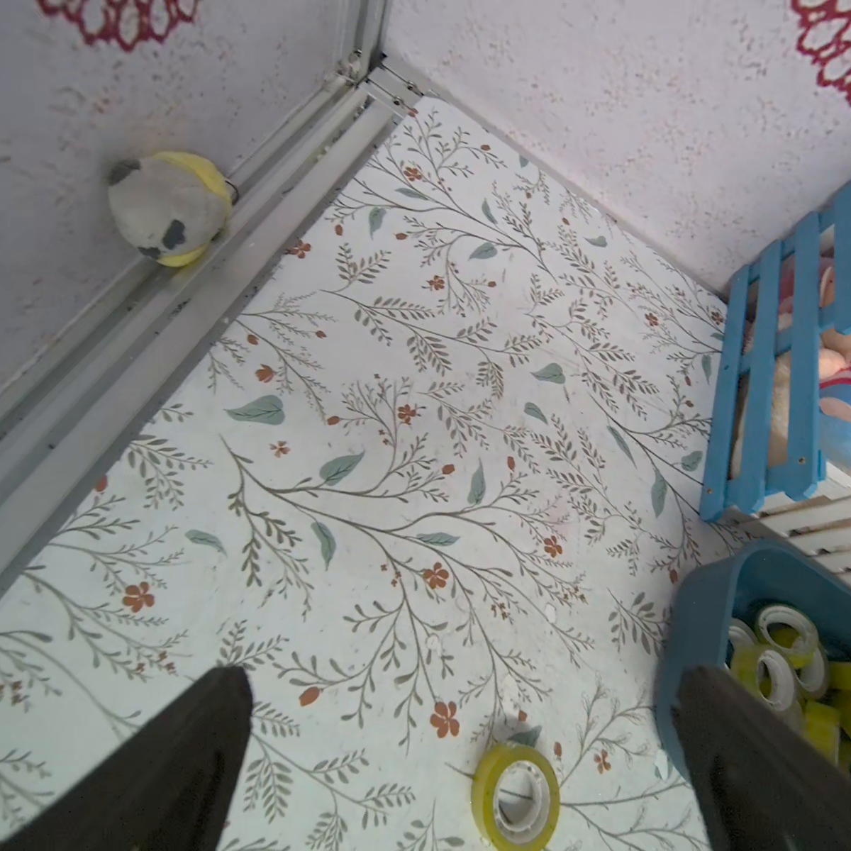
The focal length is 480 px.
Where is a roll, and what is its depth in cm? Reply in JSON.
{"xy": [796, 640], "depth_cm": 37.0}
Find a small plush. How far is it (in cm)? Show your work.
Location: (171, 196)
Edge pixels: (129, 242), (203, 158)
Size in the image = sqrt((203 - 129)^2 + (242 - 158)^2) = 112 px
Real size ≈ 7.3 cm
Depth = focal length * real size / size in the image = 480 * 7.3 / 112 = 31.3 cm
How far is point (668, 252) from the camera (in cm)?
53.8
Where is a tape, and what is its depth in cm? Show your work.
Location: (517, 799)
Edge pixels: (471, 796), (559, 796)
Size in the image = 559 - 471 = 88 px
Real size ≈ 5.1 cm
Depth = focal length * real size / size in the image = 480 * 5.1 / 88 = 27.8 cm
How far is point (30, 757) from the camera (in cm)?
21.3
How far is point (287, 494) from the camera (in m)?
0.290
